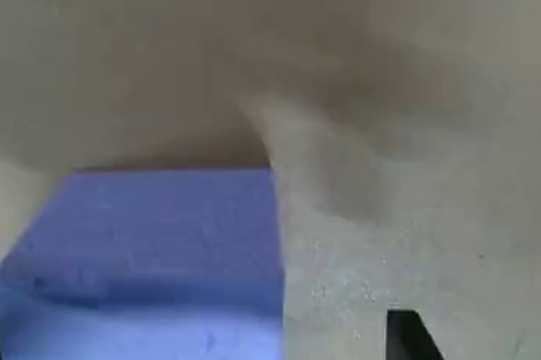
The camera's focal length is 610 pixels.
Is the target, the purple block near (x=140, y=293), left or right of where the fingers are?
The answer is left.

